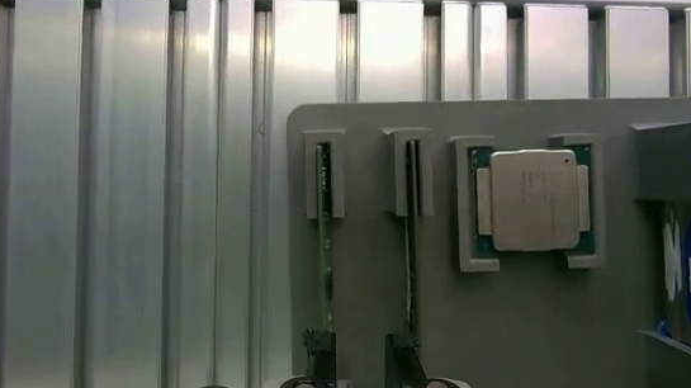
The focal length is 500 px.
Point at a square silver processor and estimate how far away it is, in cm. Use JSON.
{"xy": [530, 189], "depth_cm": 21.2}
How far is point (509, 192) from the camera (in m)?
0.212
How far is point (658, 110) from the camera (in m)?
0.231
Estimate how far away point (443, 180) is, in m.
0.223
